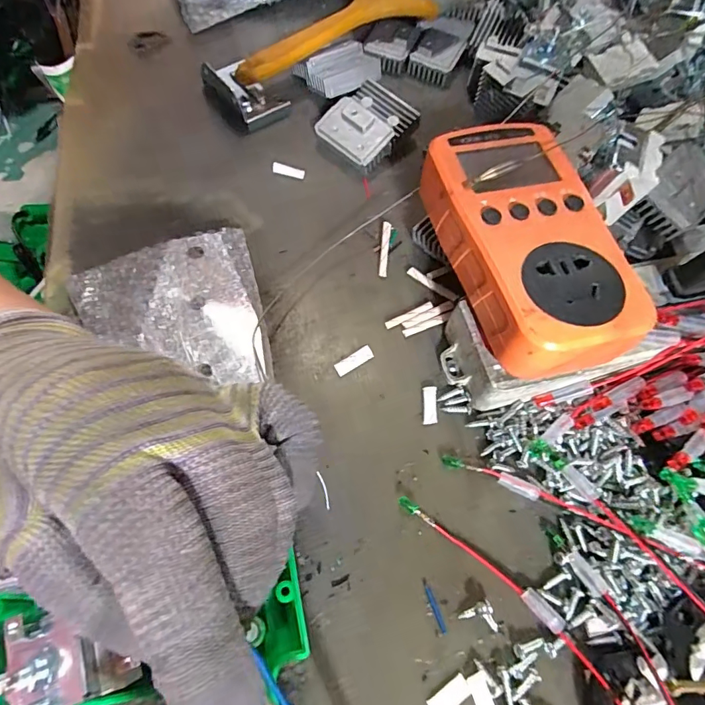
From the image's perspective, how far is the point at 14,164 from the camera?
121.9 centimetres

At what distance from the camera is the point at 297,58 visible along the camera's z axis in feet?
1.001

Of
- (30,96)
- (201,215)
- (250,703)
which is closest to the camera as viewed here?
(250,703)

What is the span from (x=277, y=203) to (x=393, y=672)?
0.254m

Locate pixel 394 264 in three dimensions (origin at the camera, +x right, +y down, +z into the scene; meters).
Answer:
(0.025, -0.053, 0.271)

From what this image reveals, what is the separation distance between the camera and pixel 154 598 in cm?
9.4

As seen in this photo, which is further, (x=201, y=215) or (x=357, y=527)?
(x=201, y=215)

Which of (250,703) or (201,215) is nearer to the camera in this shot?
(250,703)

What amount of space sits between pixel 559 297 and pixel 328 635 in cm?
17.0

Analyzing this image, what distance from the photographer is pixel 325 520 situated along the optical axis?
206 millimetres

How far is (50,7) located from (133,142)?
811mm

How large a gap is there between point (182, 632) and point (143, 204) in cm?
25.3

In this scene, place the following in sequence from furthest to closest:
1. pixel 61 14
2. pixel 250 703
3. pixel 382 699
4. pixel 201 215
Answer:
1. pixel 61 14
2. pixel 201 215
3. pixel 382 699
4. pixel 250 703

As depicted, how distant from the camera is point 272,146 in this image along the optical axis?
300 millimetres

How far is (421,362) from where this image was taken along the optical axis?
0.795ft

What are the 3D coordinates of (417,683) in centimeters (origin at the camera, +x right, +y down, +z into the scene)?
(2.7, 13.5, 18.3)

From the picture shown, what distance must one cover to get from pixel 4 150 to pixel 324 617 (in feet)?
5.154

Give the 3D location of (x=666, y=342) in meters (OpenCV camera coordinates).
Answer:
(0.150, -0.005, 0.216)

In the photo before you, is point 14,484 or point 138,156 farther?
point 138,156

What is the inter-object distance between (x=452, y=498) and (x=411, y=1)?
347 mm

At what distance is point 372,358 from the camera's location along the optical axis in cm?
24.1

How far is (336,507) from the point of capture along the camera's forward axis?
8.21 inches

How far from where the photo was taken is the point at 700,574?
19.8 centimetres
